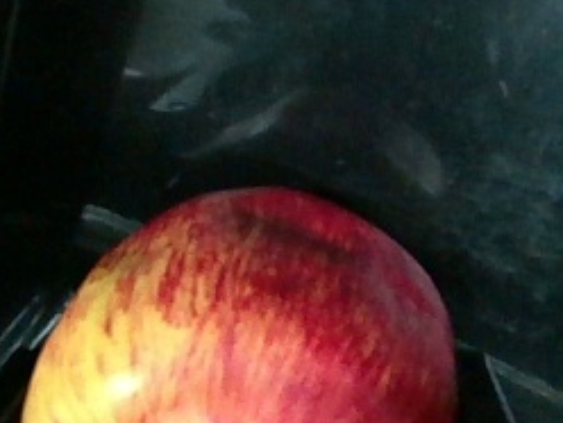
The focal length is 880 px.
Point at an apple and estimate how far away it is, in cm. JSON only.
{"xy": [241, 417], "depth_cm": 11.2}
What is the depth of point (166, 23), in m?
0.169
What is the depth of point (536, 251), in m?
0.167
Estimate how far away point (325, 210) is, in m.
0.148
